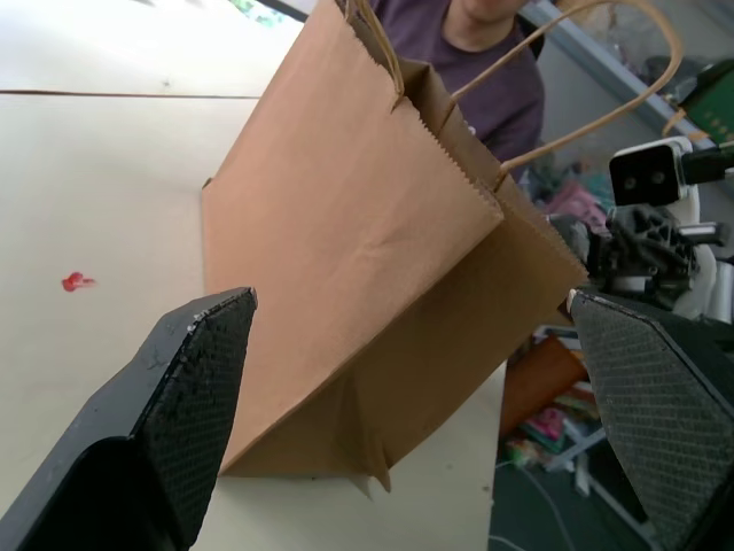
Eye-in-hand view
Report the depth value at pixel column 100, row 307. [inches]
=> 8.4 inches
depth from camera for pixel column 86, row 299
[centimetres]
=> 21.1 centimetres
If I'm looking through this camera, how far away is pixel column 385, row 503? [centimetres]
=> 23.2 centimetres
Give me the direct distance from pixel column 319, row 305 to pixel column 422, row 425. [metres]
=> 0.091 metres
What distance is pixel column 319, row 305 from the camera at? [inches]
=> 6.8 inches
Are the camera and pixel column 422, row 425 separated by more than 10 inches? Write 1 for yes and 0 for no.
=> 0
